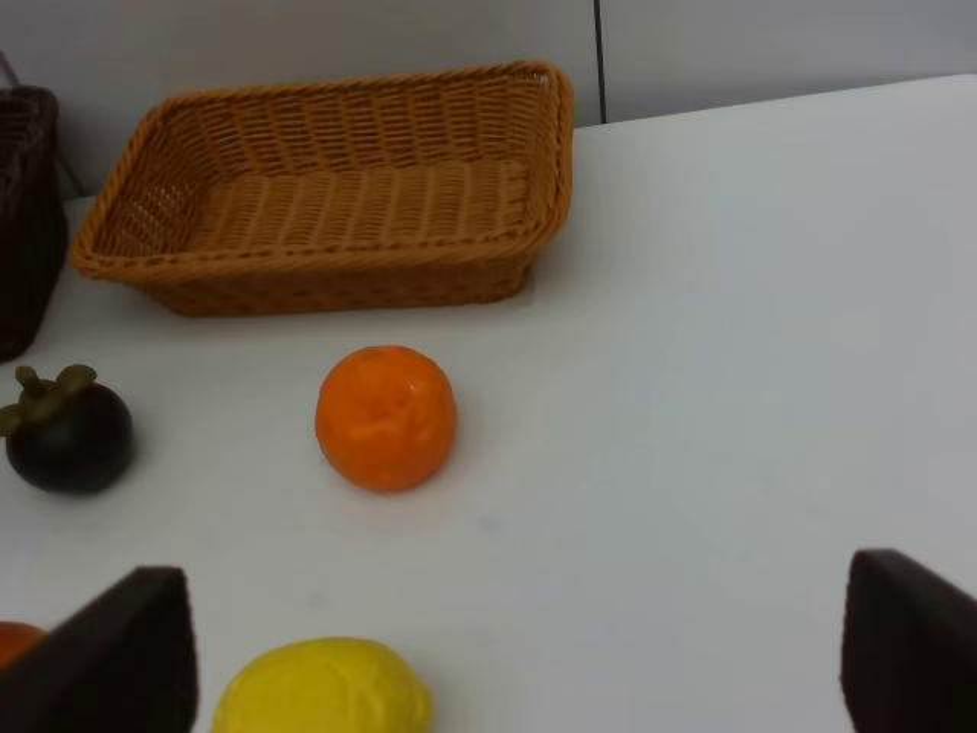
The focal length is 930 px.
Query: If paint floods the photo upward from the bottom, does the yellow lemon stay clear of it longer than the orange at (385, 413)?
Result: no
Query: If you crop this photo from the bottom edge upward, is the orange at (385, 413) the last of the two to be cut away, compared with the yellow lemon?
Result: yes
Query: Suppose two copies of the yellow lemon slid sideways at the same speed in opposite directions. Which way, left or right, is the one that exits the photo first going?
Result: left
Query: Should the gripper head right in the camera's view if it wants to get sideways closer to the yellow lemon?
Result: no
